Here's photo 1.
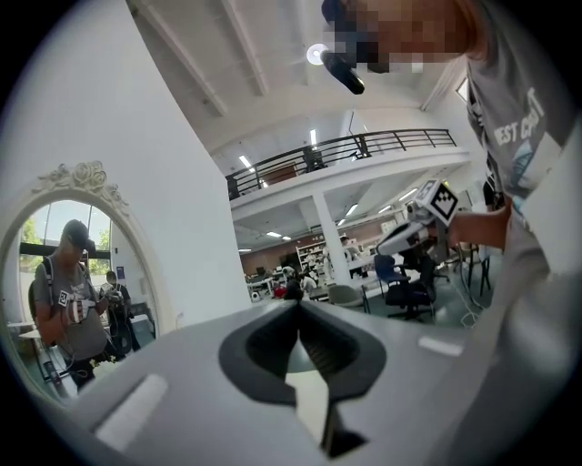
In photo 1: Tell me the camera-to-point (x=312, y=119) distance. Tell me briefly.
That's 3.79 metres.
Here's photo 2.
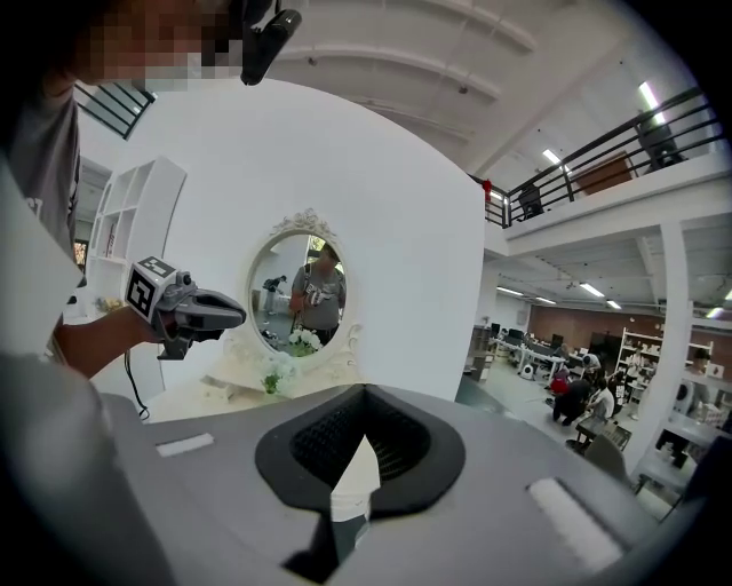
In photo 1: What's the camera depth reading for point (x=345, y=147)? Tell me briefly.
It's about 3.31 metres away.
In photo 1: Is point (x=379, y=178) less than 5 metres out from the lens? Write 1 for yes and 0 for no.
1
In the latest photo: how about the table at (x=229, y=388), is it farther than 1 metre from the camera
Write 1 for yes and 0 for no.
0
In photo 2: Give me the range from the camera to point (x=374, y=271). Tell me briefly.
It's roughly 0.76 metres from the lens.
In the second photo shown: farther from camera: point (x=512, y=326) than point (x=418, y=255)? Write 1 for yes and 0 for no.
1
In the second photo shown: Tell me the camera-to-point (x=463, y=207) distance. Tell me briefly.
0.82 metres from the camera.
